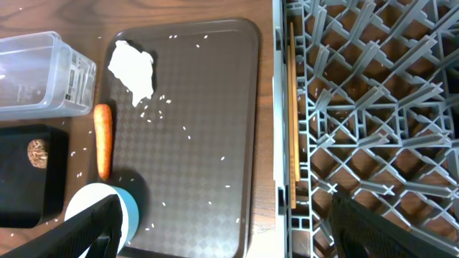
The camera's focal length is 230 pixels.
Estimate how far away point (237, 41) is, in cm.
39.9
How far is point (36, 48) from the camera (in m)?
0.426
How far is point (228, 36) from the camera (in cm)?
40.4
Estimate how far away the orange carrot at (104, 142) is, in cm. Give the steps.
Actual size ≈ 13.5 cm
Edges: (101, 104), (107, 179)
Size in the image = √((107 - 101)² + (179 - 104)²) = 75 px
Depth = focal length · actual size / size in the image = 230 · 13.5 / 75 = 41.4 cm
